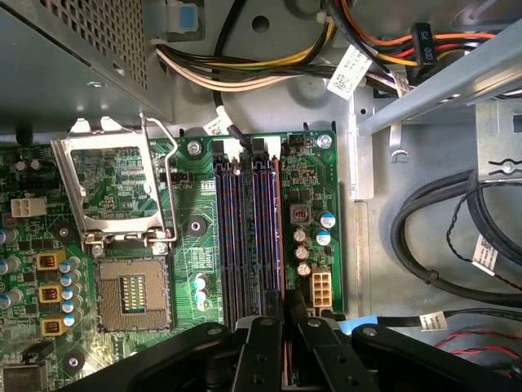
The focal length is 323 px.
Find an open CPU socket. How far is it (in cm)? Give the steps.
Position in the image: (131, 298)
Edges: (97, 295), (169, 293)
Span in the image = √((169 − 97)² + (295 − 293)²) = 72 px
Real span ≈ 4.1 cm
Depth = focal length × real span / span in the image = 323 × 4.1 / 72 = 18.4 cm
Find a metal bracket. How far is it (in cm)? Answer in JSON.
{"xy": [441, 91], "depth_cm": 9.7}
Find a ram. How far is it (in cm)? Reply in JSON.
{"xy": [279, 246], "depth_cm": 17.1}
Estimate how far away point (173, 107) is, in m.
0.188
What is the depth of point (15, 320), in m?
0.183
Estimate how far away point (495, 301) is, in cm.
17.3
